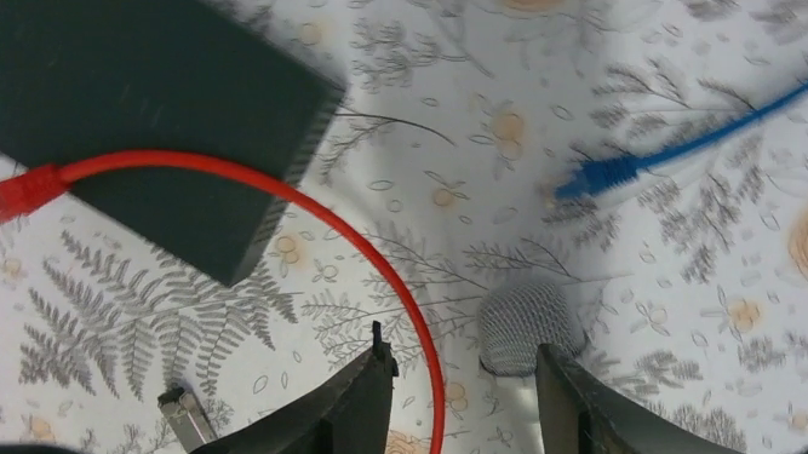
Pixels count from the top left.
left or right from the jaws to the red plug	left
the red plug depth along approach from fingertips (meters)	0.081
